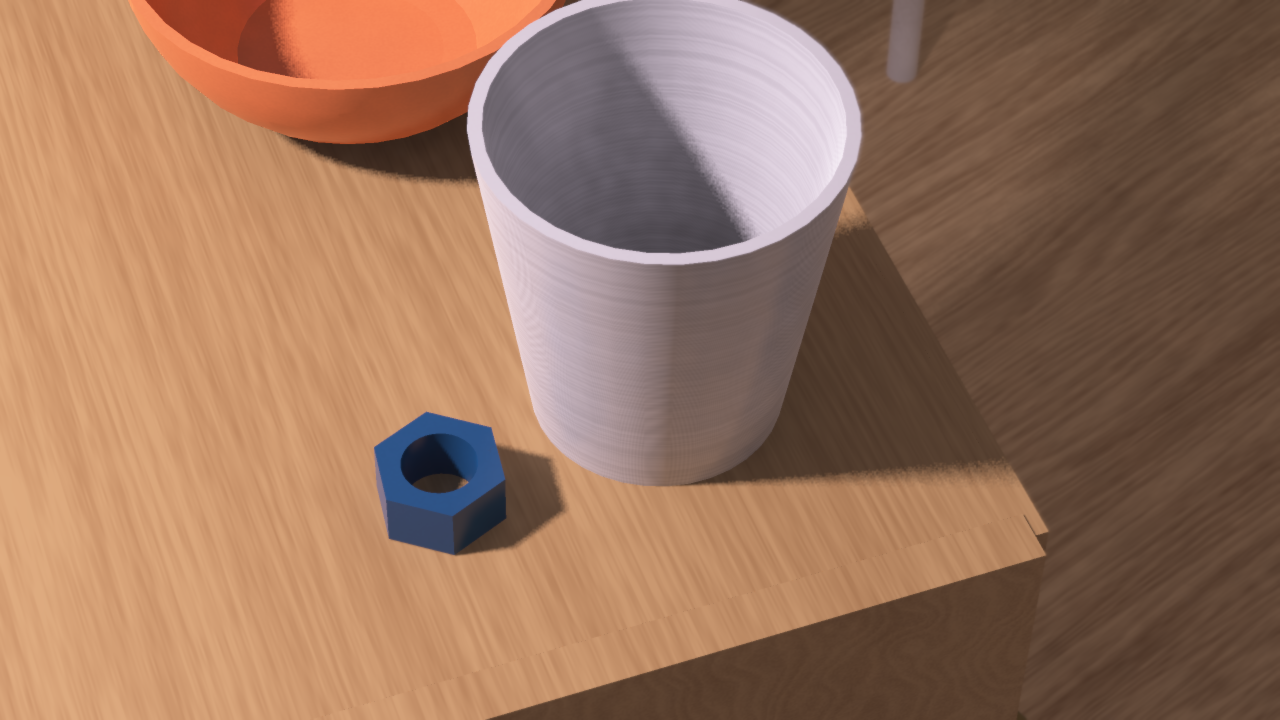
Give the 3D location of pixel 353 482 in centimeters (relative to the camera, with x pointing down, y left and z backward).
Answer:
(2.7, 6.2, -68.0)

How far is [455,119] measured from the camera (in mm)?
755

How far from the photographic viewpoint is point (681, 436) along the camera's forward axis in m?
0.664

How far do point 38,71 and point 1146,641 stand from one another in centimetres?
181.9

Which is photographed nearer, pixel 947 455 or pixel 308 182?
pixel 947 455

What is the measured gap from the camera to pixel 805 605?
65.9 centimetres

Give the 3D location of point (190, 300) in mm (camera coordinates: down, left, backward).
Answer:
(-14, 103, -714)

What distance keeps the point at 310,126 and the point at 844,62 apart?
222.4cm

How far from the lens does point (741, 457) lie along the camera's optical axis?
0.683 meters

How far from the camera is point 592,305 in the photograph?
2.057ft

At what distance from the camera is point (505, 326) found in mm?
711

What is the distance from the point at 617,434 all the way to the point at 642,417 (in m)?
0.010

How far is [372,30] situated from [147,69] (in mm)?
56

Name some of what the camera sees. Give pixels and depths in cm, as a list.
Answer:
- cup (661, 176): 69.1 cm

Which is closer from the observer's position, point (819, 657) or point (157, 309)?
point (819, 657)

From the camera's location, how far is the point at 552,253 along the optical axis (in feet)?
2.030

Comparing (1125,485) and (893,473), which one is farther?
(1125,485)

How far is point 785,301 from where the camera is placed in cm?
63.8
